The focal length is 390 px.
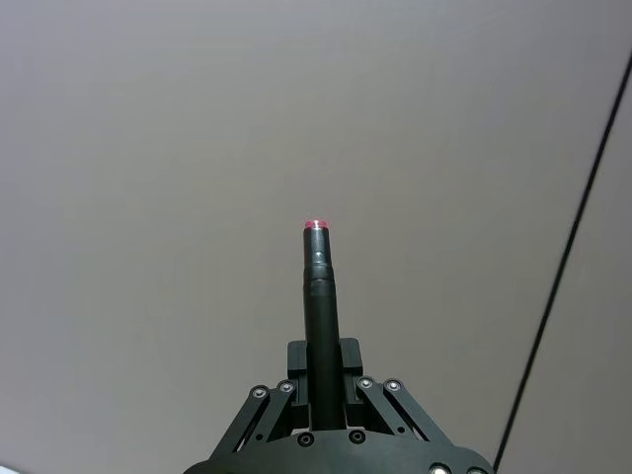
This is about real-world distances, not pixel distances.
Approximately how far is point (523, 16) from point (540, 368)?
227 mm

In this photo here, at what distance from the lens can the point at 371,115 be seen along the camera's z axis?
26.7cm

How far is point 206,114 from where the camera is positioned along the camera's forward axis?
0.960 ft

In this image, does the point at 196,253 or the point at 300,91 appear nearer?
the point at 300,91

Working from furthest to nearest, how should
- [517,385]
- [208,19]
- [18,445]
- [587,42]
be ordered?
[18,445]
[208,19]
[517,385]
[587,42]

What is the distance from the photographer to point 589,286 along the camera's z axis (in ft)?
0.808

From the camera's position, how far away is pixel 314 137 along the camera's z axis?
0.908ft

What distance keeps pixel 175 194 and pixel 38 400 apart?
0.776 ft

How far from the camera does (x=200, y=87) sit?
292mm

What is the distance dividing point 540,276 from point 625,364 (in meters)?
0.075

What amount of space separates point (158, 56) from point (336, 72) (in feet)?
0.459

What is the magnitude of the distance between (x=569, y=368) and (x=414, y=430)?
194 millimetres

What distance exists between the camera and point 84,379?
0.338m

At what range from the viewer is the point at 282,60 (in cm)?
27.7

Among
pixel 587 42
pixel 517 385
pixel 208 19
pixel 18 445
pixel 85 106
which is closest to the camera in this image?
pixel 587 42

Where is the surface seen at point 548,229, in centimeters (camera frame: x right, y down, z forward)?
(15.1, -0.5, 24.8)

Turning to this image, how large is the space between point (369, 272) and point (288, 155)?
102 millimetres

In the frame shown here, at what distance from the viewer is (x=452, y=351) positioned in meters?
0.268

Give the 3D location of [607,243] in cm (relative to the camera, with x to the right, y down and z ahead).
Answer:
(18.4, 0.4, 24.1)

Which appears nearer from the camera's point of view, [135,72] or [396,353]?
[396,353]

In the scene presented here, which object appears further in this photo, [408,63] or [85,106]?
[85,106]

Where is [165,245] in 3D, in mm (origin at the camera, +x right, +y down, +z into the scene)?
(-118, 6, 310)

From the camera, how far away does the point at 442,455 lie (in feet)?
0.310
